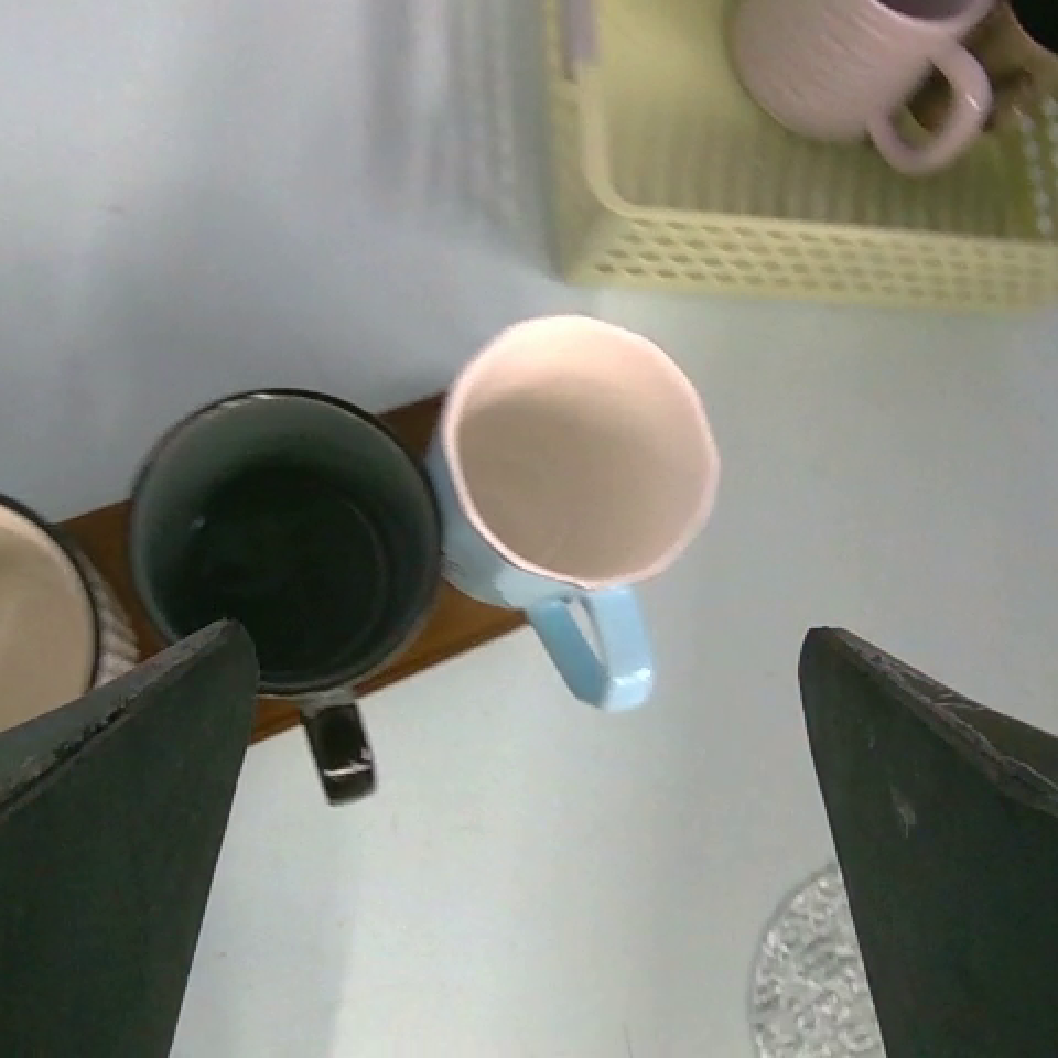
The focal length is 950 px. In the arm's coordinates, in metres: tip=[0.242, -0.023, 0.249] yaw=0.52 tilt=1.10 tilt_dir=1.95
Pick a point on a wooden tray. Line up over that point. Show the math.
Wooden tray: at (468, 622)
Where the gripper would land: (376, 704)
Offset right in the picture ~ 0.033 m
Offset up in the picture ~ 0.031 m
Picture right, in the arm's axes = (cos(yaw), sin(yaw)) = (cos(0.52), sin(0.52)) = (0.868, 0.497)
Picture up, in the arm's axes = (-sin(yaw), cos(yaw)) = (-0.497, 0.868)
Move = offset right * picture right + offset up * picture up = 0.033 * (0.868, 0.497) + 0.031 * (-0.497, 0.868) = (0.013, 0.043) m
New position = tip + move = (0.242, -0.023) + (0.013, 0.043) = (0.255, 0.020) m
Length of the move = sqrt(0.013**2 + 0.043**2) = 0.045 m
Lined up to begin with (within 0.02 m)? 0.045 >= 0.02, so no
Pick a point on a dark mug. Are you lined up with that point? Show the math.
Dark mug: at (285, 512)
Where the gripper would land: (376, 704)
Offset right in the picture ~ -0.039 m
Offset up in the picture ~ 0.069 m
Picture right, in the arm's axes = (cos(yaw), sin(yaw)) = (cos(0.52), sin(0.52)) = (0.868, 0.497)
Picture up, in the arm's axes = (-sin(yaw), cos(yaw)) = (-0.497, 0.868)
Move = offset right * picture right + offset up * picture up = -0.039 * (0.868, 0.497) + 0.069 * (-0.497, 0.868) = (-0.068, 0.041) m
New position = tip + move = (0.242, -0.023) + (-0.068, 0.041) = (0.174, 0.018) m
Length of the move = sqrt((-0.068)**2 + 0.041**2) = 0.079 m
Lined up (within 0.02 m)? 0.079 >= 0.02, so no
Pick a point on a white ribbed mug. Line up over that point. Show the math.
White ribbed mug: at (829, 56)
Where the gripper would land: (376, 704)
Offset right in the picture ~ 0.197 m
Offset up in the picture ~ 0.298 m
Picture right, in the arm's axes = (cos(yaw), sin(yaw)) = (cos(0.52), sin(0.52)) = (0.868, 0.497)
Picture up, in the arm's axes = (-sin(yaw), cos(yaw)) = (-0.497, 0.868)
Move = offset right * picture right + offset up * picture up = 0.197 * (0.868, 0.497) + 0.298 * (-0.497, 0.868) = (0.023, 0.357) m
New position = tip + move = (0.242, -0.023) + (0.023, 0.357) = (0.265, 0.334) m
Length of the move = sqrt(0.023**2 + 0.357**2) = 0.358 m
Lined up to begin with (within 0.02 m)? 0.358 >= 0.02, so no
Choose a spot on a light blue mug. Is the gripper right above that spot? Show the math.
Light blue mug: at (571, 463)
Where the gripper would land: (376, 704)
Offset right in the picture ~ 0.065 m
Offset up in the picture ~ 0.087 m
Picture right, in the arm's axes = (cos(yaw), sin(yaw)) = (cos(0.52), sin(0.52)) = (0.868, 0.497)
Picture up, in the arm's axes = (-sin(yaw), cos(yaw)) = (-0.497, 0.868)
Move = offset right * picture right + offset up * picture up = 0.065 * (0.868, 0.497) + 0.087 * (-0.497, 0.868) = (0.013, 0.108) m
New position = tip + move = (0.242, -0.023) + (0.013, 0.108) = (0.255, 0.085) m
Length of the move = sqrt(0.013**2 + 0.108**2) = 0.109 m
Lined up (within 0.02 m)? 0.109 >= 0.02, so no
